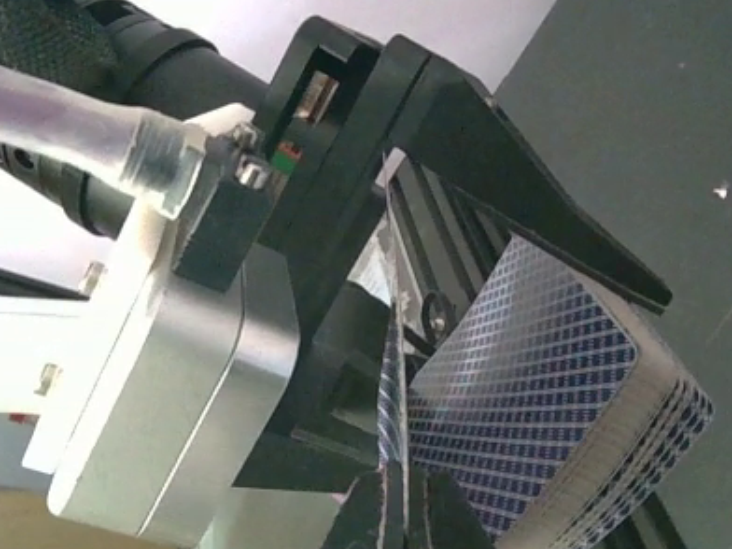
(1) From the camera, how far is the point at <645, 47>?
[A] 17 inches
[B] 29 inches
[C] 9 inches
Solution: A
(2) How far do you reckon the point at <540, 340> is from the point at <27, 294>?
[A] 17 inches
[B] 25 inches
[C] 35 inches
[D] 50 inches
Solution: B
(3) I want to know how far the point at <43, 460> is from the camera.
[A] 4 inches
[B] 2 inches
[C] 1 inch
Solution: A
